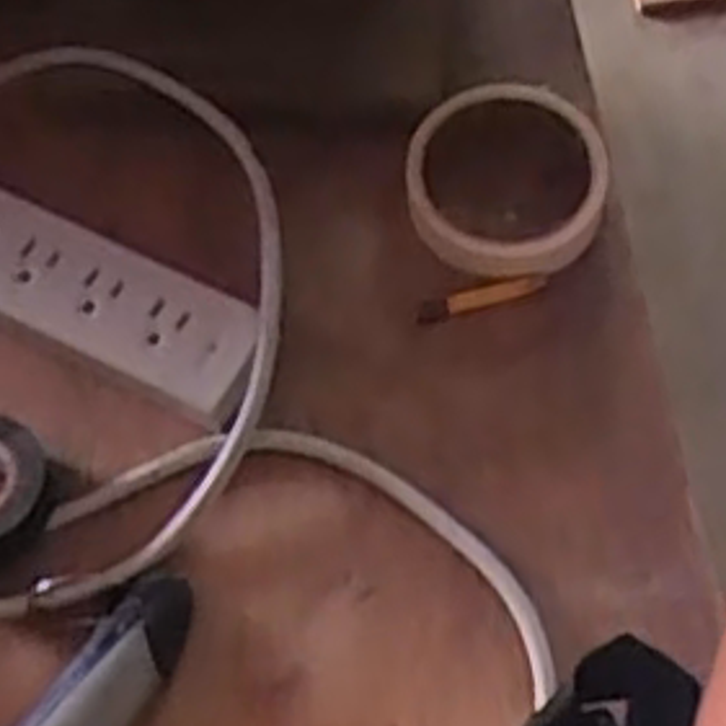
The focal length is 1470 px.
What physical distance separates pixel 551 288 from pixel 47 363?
21.6cm

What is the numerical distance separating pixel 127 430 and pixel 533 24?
27.3 centimetres

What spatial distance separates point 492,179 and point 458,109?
37 mm

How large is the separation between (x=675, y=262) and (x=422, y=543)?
99.8 cm

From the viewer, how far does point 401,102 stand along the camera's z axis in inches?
26.08

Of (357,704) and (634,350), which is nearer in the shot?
(357,704)

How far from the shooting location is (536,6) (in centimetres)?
70.6

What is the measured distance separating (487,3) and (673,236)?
0.910 metres

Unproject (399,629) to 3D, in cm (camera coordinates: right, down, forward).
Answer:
(1.5, 10.2, 58.5)

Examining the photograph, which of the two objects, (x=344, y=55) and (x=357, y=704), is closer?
(x=357, y=704)

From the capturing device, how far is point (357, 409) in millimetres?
627

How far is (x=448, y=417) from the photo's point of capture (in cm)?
62.5

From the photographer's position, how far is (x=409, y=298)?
25.45 inches

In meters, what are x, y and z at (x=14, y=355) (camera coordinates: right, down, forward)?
(-0.144, -0.005, 0.631)

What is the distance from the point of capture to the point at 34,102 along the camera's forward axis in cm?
68.9

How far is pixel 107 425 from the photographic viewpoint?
24.32 inches

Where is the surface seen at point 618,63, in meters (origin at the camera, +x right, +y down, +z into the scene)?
(0.309, -0.362, 1.730)

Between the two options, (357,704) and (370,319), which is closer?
(357,704)

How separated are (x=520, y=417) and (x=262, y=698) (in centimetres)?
15.3

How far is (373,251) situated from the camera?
65.0cm

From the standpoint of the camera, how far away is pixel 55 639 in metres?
0.586
